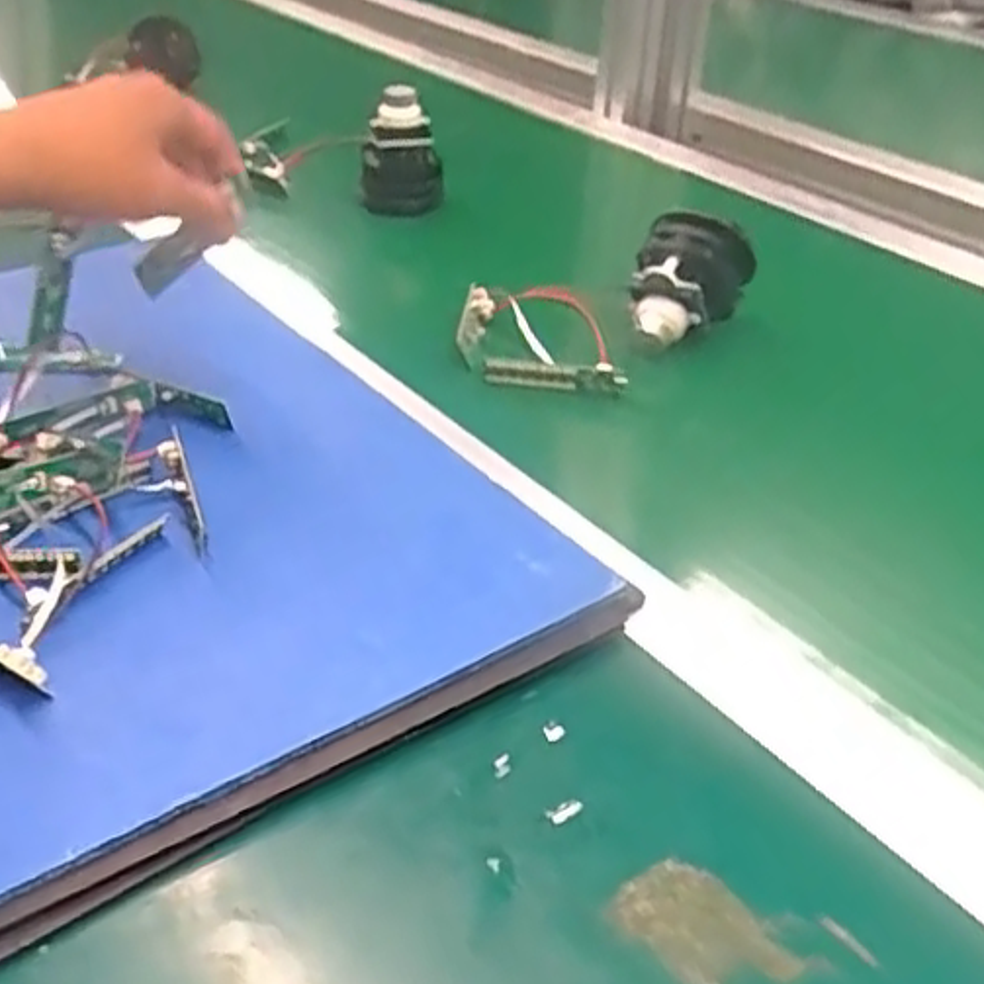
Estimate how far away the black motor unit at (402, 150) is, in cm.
81.4
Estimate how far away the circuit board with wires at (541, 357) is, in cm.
66.6
